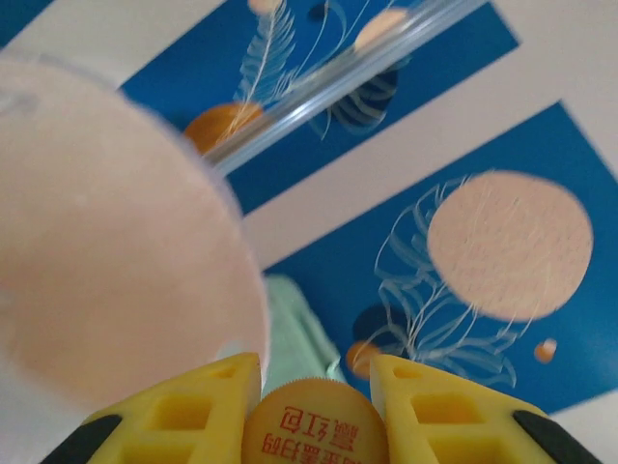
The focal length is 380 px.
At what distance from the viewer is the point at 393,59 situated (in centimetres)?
67.7

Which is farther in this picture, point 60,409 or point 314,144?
point 314,144

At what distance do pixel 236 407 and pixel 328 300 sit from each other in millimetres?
629

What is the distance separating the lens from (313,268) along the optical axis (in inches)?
27.58

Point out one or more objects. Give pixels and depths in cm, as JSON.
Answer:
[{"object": "bin", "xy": [116, 251], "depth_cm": 38.4}]

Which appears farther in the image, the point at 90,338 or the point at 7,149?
the point at 90,338

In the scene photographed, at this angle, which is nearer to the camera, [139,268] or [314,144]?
[139,268]

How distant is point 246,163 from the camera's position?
0.758 metres

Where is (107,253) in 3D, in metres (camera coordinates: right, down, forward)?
(-0.206, 0.023, 0.385)

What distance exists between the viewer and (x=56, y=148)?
0.307 metres

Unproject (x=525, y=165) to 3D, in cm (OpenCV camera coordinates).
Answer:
(34.9, -10.6, 60.9)

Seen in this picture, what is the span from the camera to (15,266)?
375mm

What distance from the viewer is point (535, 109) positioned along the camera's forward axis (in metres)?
0.610

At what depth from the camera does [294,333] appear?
0.543 m

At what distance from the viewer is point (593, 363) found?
56.3 centimetres

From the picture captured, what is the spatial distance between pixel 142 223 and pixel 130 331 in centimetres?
11.0

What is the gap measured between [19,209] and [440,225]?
569 mm

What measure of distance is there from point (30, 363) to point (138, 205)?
19.9 centimetres
